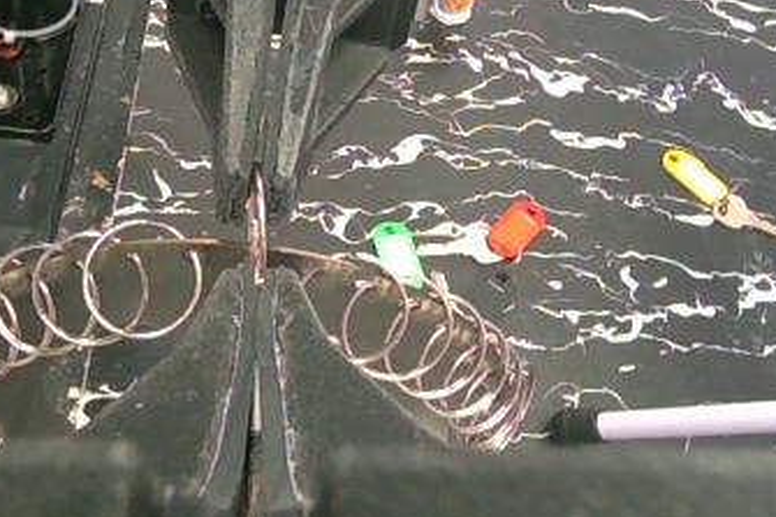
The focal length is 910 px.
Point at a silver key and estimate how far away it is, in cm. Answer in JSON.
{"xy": [728, 212], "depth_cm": 58.3}
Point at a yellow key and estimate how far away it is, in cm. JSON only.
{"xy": [682, 165], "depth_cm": 60.2}
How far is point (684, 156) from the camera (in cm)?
60.7
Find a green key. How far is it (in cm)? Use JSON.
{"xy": [394, 242], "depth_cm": 52.4}
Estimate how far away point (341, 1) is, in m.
0.17
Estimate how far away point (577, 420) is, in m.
0.45
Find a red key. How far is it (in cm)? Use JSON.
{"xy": [524, 223], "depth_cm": 54.7}
